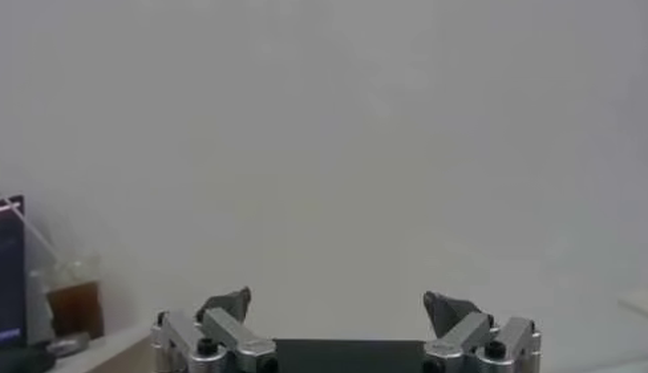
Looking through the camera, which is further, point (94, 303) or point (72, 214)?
point (72, 214)

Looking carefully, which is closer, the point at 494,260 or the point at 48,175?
the point at 494,260

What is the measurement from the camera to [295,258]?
665 mm

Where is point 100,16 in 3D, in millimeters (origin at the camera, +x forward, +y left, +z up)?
(732, 375, 284)

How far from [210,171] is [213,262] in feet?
0.465

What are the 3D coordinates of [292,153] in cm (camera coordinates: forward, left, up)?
(67.4, 4.8, 5.0)

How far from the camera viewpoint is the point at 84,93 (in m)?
0.729

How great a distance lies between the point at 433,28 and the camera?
2.152 feet

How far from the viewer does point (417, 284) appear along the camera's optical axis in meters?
0.638

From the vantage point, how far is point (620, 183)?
1.990 ft

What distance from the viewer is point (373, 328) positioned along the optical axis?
644 millimetres

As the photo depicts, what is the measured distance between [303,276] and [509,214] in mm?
313

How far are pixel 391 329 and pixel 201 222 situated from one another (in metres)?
0.334

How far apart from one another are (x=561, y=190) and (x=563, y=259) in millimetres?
97

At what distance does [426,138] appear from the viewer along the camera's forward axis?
2.123ft

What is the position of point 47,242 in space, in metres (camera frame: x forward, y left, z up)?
(0.718, 0.462, -0.093)

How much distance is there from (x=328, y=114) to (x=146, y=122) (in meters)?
0.298

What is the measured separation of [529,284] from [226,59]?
1.859 ft

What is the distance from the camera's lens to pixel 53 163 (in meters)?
0.730

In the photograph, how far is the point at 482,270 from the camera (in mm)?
627

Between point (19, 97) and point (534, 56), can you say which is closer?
point (534, 56)
